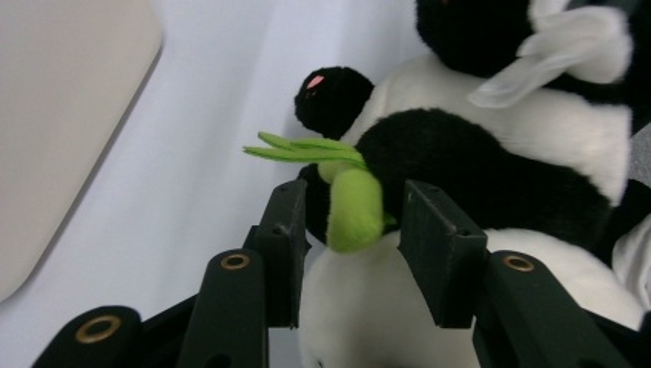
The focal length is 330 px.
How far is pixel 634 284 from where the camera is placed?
27.1 centimetres

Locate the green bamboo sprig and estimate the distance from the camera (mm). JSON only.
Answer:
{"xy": [355, 206], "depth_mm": 125}

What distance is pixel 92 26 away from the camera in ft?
0.652

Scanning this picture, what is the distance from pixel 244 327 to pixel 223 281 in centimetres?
1.4

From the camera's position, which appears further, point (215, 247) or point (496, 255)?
point (215, 247)

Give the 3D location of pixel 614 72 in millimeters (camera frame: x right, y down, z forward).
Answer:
(106, -41, 122)

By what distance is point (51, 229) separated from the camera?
206mm

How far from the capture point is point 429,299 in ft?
0.275

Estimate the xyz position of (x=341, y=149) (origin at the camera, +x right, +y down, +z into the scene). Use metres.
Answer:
(0.007, -0.015, 0.142)

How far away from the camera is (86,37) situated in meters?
0.196

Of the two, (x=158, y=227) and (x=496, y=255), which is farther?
(x=158, y=227)

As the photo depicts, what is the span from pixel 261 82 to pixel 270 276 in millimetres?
220

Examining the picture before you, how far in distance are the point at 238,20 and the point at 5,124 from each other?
0.190 m

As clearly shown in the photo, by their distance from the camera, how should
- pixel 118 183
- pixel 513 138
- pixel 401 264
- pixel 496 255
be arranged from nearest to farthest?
pixel 496 255
pixel 401 264
pixel 513 138
pixel 118 183

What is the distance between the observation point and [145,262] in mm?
214

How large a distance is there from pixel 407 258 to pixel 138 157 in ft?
0.717

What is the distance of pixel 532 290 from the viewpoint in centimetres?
6.0

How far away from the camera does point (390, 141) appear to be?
5.50 inches
